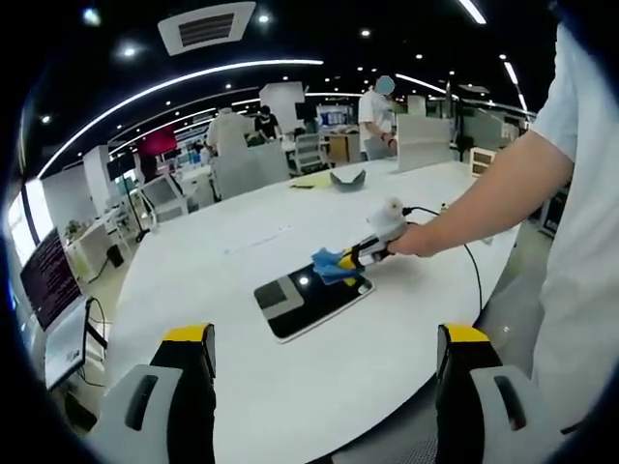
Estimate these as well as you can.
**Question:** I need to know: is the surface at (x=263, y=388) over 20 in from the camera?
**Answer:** No.

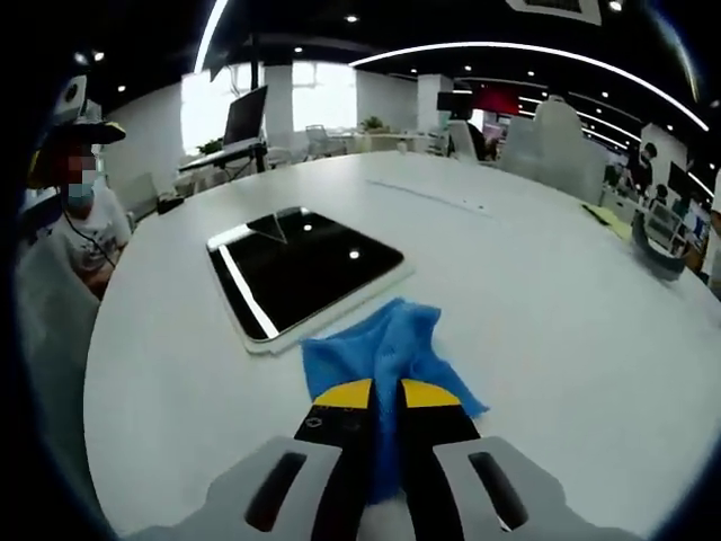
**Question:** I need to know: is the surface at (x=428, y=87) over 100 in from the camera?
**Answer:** Yes.

